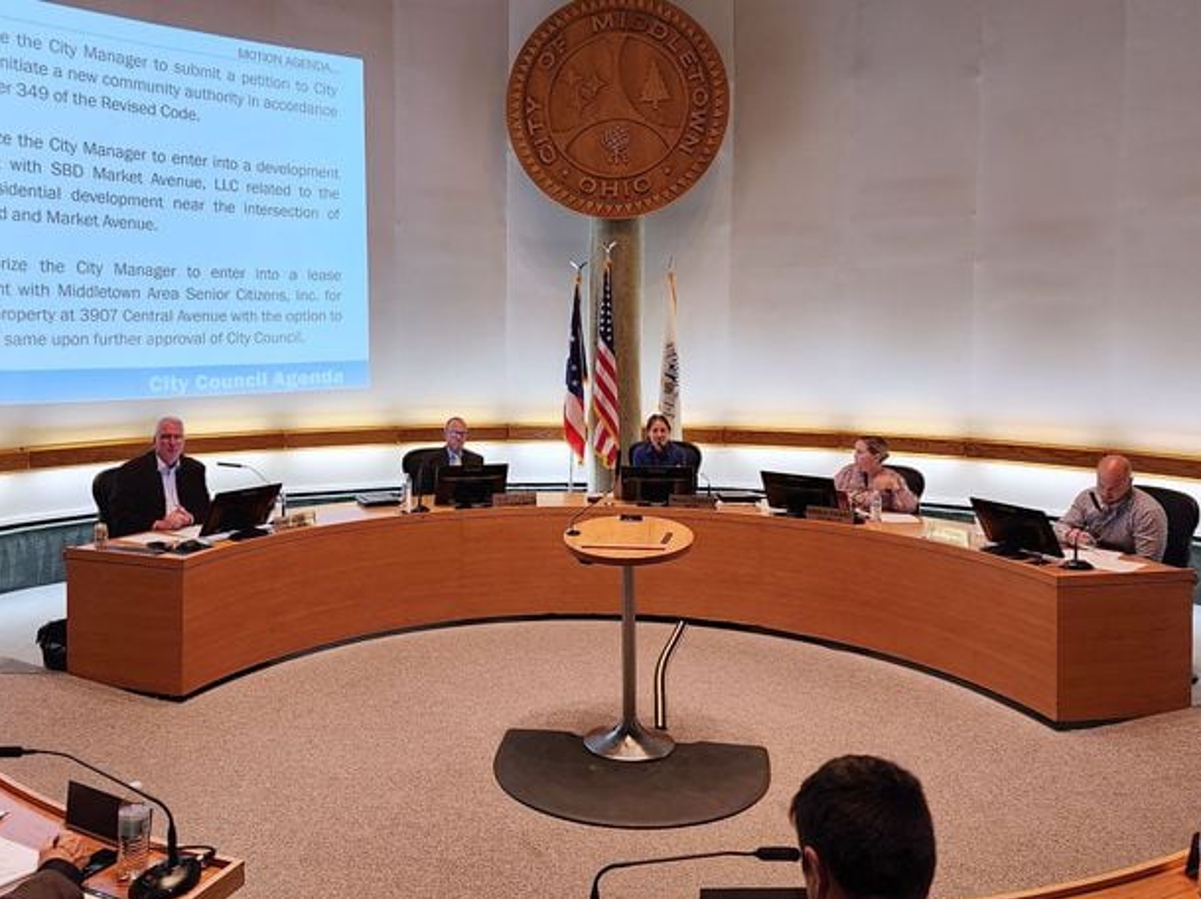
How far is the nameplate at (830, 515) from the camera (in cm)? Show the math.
Edges: (804, 514), (861, 520)
True span ≈ 31.0 cm
Span in pixels = √((861 − 804)² + (520 − 514)²) = 57 px
Focal length ≈ 1020 px
Depth = focal length × true span / span in pixels = 1020 × 31.0 / 57 = 554.7 cm
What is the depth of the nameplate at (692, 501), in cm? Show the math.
Edges: (668, 500), (717, 502)
True span ≈ 28.1 cm
Span in pixels = √((717 − 668)² + (502 − 500)²) = 49 px
Depth = focal length × true span / span in pixels = 1020 × 28.1 / 49 = 584.9 cm
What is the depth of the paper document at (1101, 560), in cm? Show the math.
Edges: (1065, 556), (1147, 564)
True span ≈ 36.2 cm
Span in pixels = √((1147 − 1065)² + (564 − 556)²) = 82 px
Depth = focal length × true span / span in pixels = 1020 × 36.2 / 82 = 450.3 cm
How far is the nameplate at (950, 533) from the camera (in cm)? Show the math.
Edges: (923, 528), (972, 537)
True span ≈ 25.1 cm
Span in pixels = √((972 − 923)² + (537 − 528)²) = 50 px
Depth = focal length × true span / span in pixels = 1020 × 25.1 / 50 = 512.0 cm
